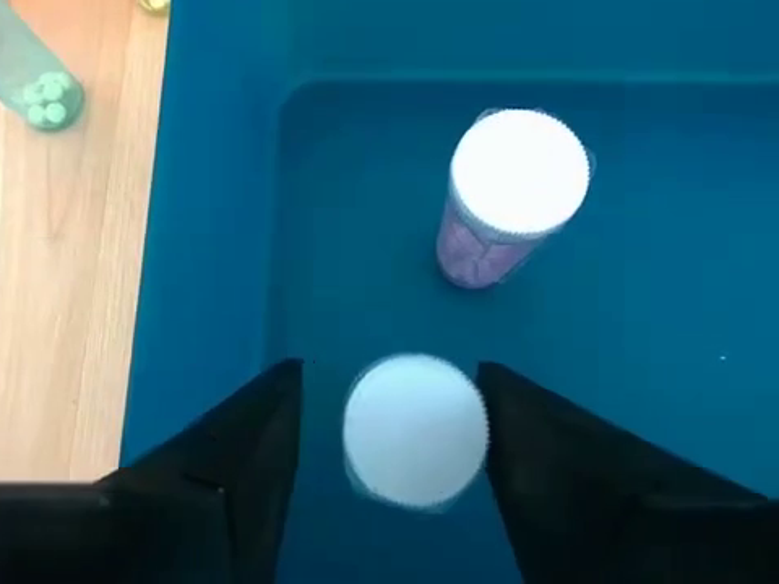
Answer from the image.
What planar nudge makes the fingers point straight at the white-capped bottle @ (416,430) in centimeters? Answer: 0.3 cm right; 0.0 cm down.
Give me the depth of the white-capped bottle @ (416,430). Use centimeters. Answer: Approx. 9.5 cm.
